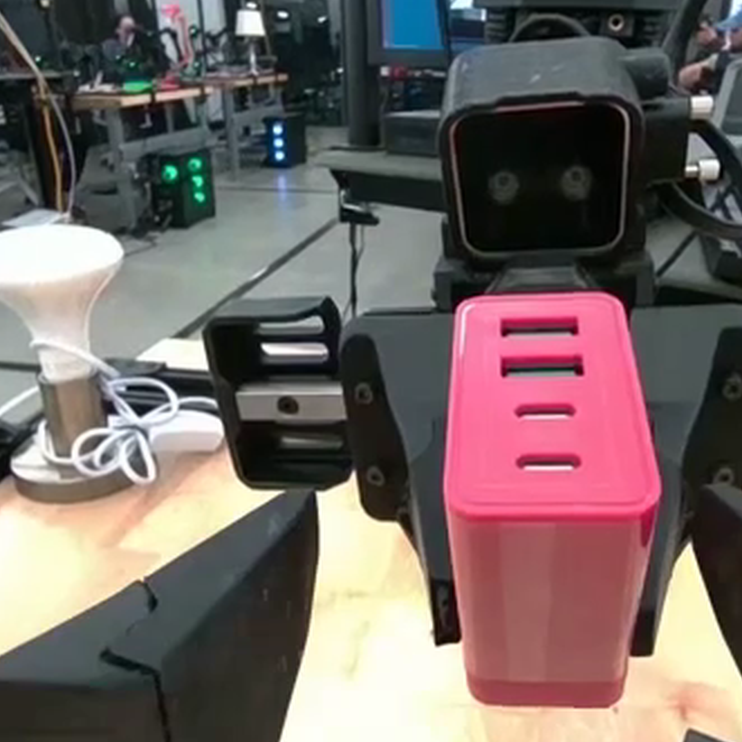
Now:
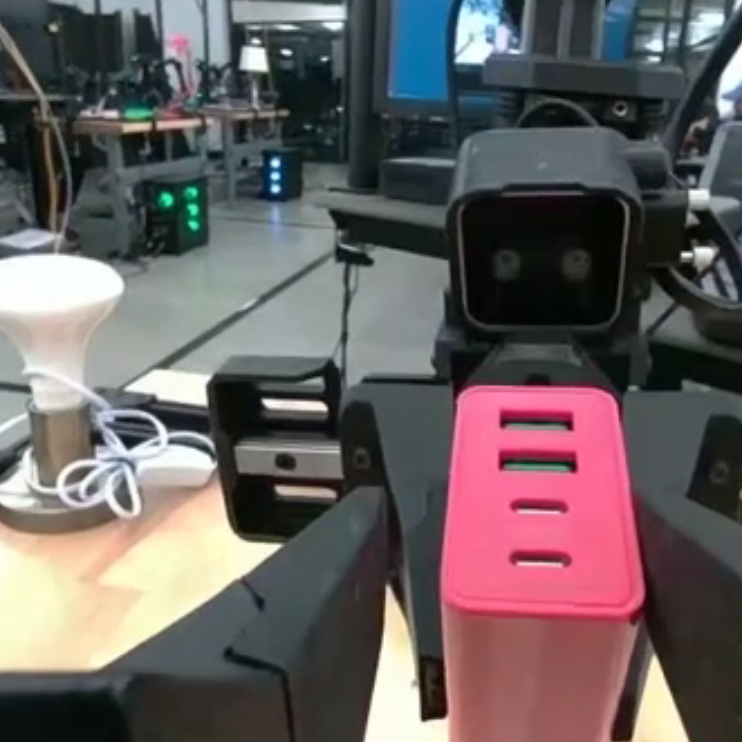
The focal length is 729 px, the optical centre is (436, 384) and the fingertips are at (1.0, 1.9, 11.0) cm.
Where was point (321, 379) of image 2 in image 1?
[319, 319]
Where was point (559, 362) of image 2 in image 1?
[563, 284]
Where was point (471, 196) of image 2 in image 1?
[463, 112]
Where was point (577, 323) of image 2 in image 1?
[580, 246]
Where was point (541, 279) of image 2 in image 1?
[540, 200]
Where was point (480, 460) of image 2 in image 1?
[482, 368]
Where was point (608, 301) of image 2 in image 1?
[611, 221]
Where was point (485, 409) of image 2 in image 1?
[485, 319]
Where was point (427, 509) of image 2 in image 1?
[432, 437]
